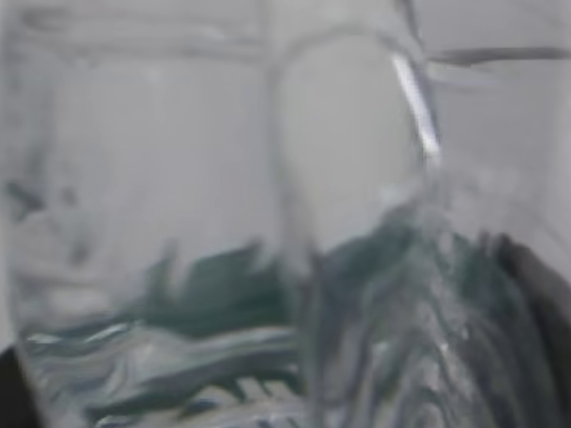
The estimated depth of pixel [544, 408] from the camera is 3.8 inches.
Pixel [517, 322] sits 4.1 inches from the camera.
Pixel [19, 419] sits 3.1 inches from the camera.
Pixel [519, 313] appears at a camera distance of 4.1 inches.
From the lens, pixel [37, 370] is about 3.4 inches away.
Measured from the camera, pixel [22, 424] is 3.0 inches away.
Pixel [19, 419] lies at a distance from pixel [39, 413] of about 0.1 inches.
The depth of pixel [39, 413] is 3.2 inches.
